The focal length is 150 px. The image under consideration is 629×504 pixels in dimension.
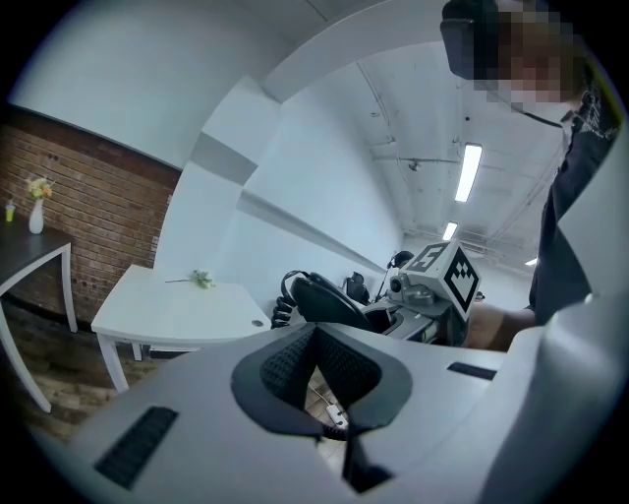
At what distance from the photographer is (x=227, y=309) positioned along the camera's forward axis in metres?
0.686

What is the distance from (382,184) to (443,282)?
2.613 m

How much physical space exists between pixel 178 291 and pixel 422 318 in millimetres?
945

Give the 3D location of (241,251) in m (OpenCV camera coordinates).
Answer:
(-0.542, -0.030, 1.033)

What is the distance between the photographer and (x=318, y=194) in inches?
54.04

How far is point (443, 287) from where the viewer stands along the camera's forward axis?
121 millimetres

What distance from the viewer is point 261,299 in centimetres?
129.1

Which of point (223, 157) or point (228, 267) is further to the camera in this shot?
point (228, 267)

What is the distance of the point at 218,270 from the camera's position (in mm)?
933

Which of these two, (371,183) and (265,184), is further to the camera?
(371,183)

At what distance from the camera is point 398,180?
2219mm

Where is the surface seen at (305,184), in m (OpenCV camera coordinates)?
(-0.085, -0.626, 1.235)

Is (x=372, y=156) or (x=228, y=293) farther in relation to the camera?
(x=372, y=156)

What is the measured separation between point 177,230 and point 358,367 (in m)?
1.038

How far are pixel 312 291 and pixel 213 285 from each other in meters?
0.966

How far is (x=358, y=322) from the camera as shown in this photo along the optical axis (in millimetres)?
130

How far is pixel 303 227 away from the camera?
1378mm

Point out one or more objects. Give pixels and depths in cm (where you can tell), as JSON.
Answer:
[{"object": "white table", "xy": [166, 309]}, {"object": "small flower sprig", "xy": [201, 280], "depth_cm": 79.2}, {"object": "dark table", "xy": [29, 261]}]
